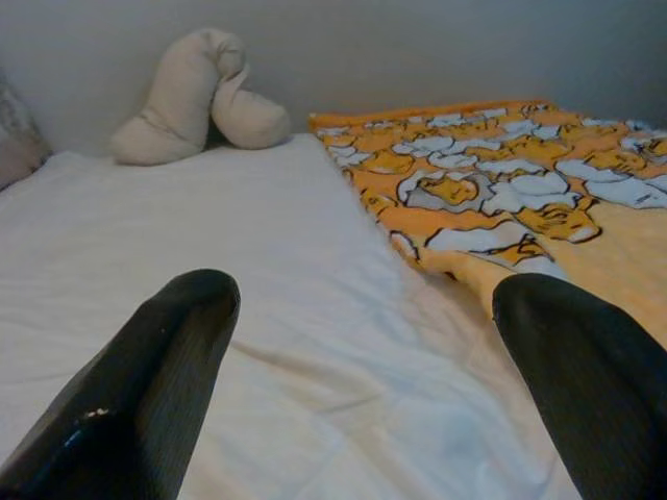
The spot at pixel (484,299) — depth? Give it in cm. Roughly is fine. roughly 39 centimetres
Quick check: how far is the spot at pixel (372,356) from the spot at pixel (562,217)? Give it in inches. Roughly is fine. roughly 15 inches
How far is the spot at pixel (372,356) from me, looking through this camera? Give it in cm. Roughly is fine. roughly 40 centimetres
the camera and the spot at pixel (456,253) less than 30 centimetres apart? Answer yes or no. no
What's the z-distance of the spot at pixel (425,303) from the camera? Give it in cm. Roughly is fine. roughly 47 centimetres
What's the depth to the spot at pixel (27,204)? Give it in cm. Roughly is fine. roughly 87 centimetres
